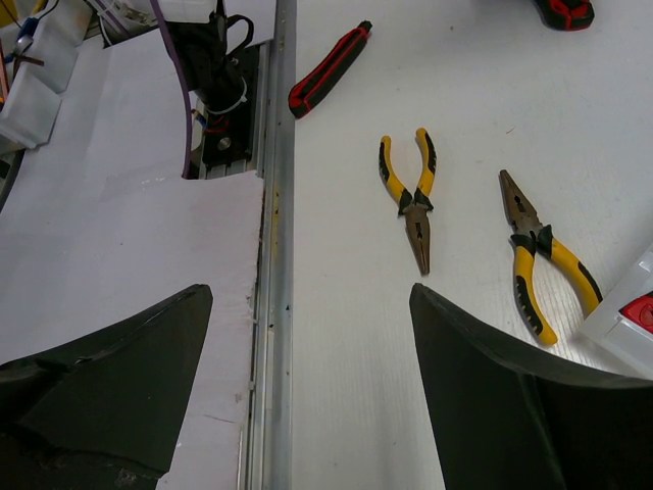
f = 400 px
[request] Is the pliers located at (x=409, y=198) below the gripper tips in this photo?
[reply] No.
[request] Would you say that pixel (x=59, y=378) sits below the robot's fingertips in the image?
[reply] Yes.
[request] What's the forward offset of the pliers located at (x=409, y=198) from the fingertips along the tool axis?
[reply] 21.0 centimetres.
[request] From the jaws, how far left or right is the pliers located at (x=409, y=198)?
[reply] 8.7 centimetres to the right.
